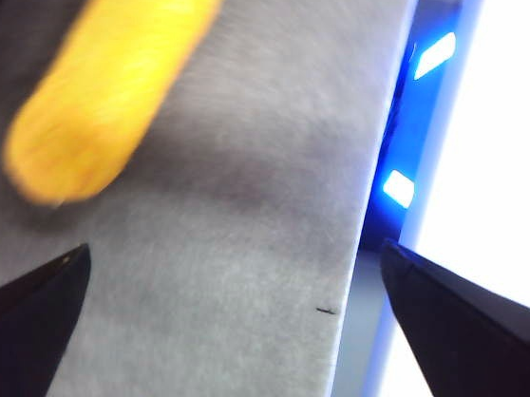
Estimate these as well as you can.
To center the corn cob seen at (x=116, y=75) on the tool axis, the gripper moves 45 mm to the left and 48 mm up.
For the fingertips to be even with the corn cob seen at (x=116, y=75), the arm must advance 48 mm.
